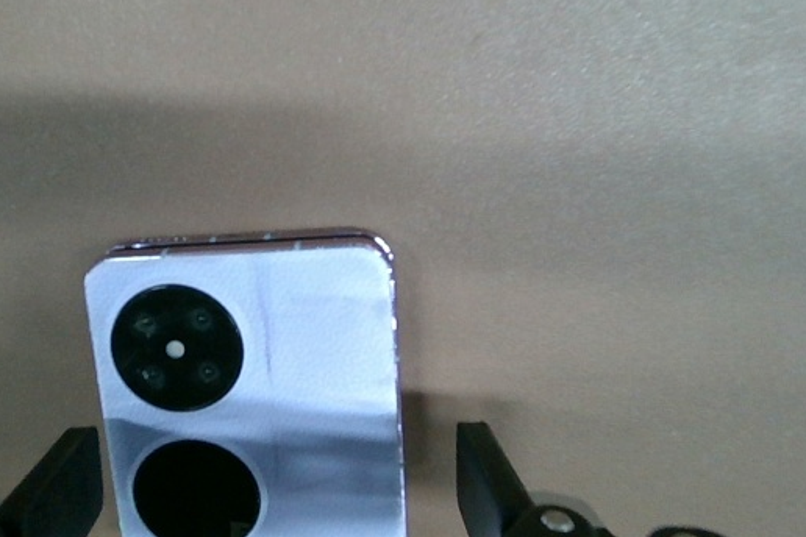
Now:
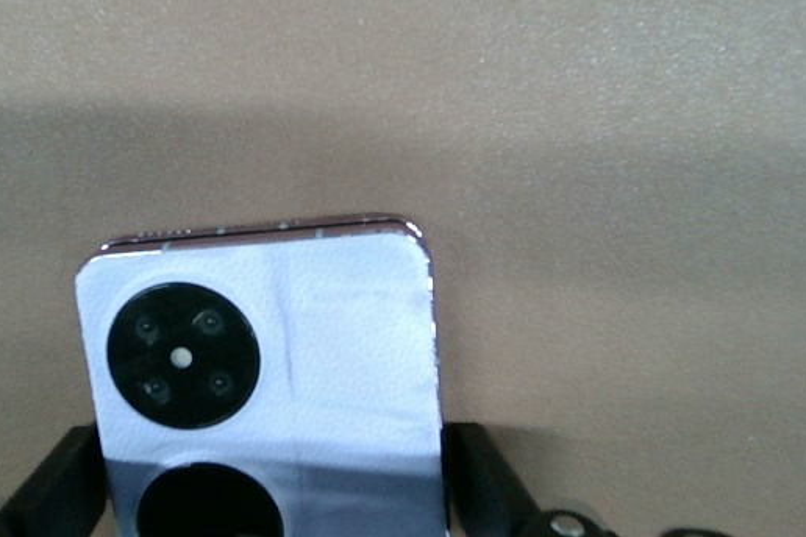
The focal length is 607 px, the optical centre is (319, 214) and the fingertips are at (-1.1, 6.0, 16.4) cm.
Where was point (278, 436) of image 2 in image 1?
[258, 419]
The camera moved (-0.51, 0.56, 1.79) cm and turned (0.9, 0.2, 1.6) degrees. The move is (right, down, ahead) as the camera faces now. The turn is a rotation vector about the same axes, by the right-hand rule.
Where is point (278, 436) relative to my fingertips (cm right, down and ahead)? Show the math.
In image 1: (258, 419)
Lens distortion: small
Without the rotation = (258, 419) rotated by (-0.9, -0.2, -1.6) degrees = (261, 431)
Shift in x = 261 - 278 = -17 px
Pixels from centre = 261 - 319 = -58 px
Depth = (focal length × move right - pixels from centre × move ahead) / shift = (607 × (-0.51) - (-58) × 1.79) / (-17) = (-309.57 - (-103.82)) / (-17) = -205.75 / (-17) = 12.1 cm
Right of the camera = (x - centre x) × depth / focal length = (278 - 319) × 12.1 / 607 = -0.8 cm
Down from the camera = (y - centre y) × depth / focal length = (436 - 214) × 12.1 / 607 = 4.4 cm
Offset = (right, down, depth) - fingertips = (-0.8, 4.4, 12.1) - (-1.1, 6.0, 16.4) = (0.3, -1.6, -4.3) cm
Would the fingertips close on that exact spot? no
